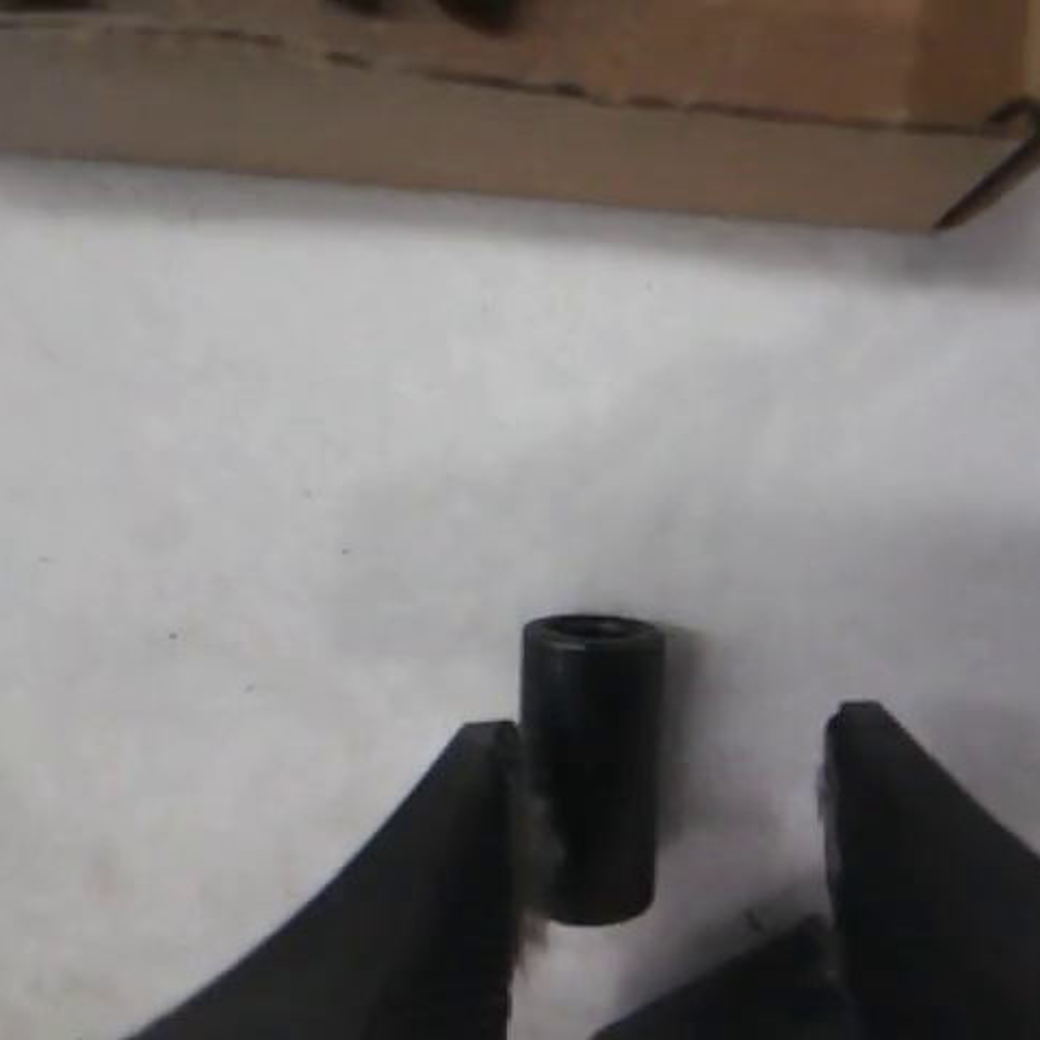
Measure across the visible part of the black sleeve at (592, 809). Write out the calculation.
Physical size ≈ 3.6 cm
Opposite edges: (592, 616), (592, 926)
Apparent size = 926 - 616 = 310 px
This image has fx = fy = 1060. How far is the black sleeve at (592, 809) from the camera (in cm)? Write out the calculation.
Distance from the camera = focal length · physical size / apparent size = 1060 · 3.6 / 310 = 12.3 cm
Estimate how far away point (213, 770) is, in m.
0.138
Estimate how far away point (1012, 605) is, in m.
0.133
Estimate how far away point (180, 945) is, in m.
0.140
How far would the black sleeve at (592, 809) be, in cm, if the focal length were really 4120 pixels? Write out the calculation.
Distance from the camera = focal length · physical size / apparent size = 4120 · 3.6 / 310 = 47.8 cm
